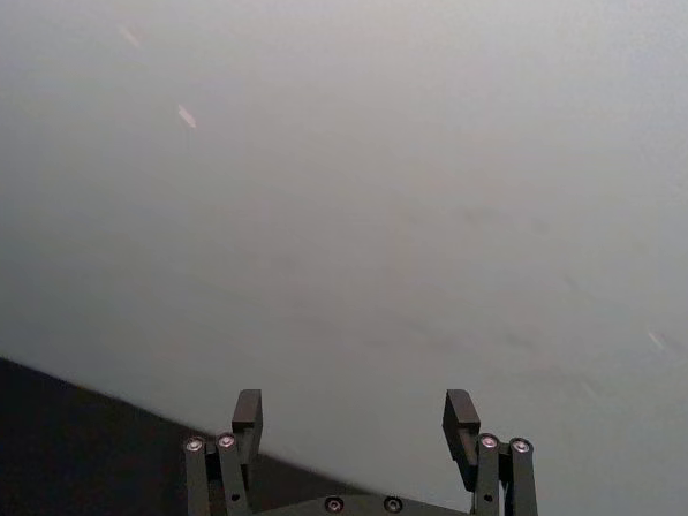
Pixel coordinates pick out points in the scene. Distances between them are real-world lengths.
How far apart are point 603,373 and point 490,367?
0.279 feet

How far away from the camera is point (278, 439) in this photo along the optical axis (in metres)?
0.495

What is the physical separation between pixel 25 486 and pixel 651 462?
1.824 feet

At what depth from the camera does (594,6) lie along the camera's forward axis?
1.035 ft

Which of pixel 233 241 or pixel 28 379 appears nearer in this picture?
pixel 233 241

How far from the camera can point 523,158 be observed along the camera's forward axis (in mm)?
353

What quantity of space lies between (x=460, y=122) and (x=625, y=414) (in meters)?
0.265

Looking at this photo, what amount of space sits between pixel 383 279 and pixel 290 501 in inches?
9.10

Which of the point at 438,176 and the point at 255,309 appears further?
the point at 255,309

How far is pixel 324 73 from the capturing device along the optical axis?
404 mm

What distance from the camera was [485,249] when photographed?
0.376 m

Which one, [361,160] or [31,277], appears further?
[31,277]

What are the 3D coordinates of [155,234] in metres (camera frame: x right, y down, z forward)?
(-0.218, -0.027, 0.517)

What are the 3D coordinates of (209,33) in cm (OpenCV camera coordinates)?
(-13.3, -22.1, 44.3)

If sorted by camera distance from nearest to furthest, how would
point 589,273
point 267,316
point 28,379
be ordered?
point 589,273, point 267,316, point 28,379

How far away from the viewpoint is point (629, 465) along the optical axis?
1.193 ft

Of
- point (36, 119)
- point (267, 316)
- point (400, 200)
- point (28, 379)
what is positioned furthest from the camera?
point (28, 379)

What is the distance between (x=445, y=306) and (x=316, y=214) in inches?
5.77

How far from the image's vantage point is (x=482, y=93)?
0.355 meters

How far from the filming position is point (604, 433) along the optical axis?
367 millimetres

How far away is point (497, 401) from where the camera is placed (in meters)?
0.396

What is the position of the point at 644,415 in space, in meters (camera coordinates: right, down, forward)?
(0.233, 0.122, 0.353)

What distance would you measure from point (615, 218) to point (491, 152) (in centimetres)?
10.2
